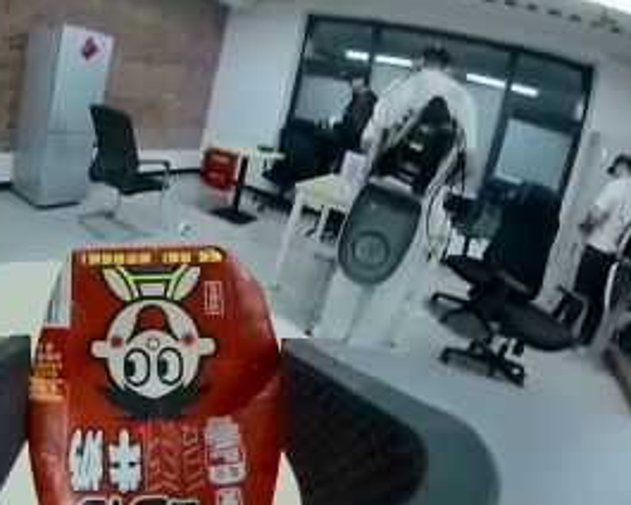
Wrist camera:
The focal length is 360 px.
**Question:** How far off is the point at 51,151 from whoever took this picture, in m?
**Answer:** 2.081

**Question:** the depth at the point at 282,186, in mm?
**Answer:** 4416

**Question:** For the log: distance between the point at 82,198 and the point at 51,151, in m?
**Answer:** 0.590

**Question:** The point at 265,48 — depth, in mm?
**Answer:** 4303

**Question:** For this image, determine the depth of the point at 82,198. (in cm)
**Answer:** 258.7

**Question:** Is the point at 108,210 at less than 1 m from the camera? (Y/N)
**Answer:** N

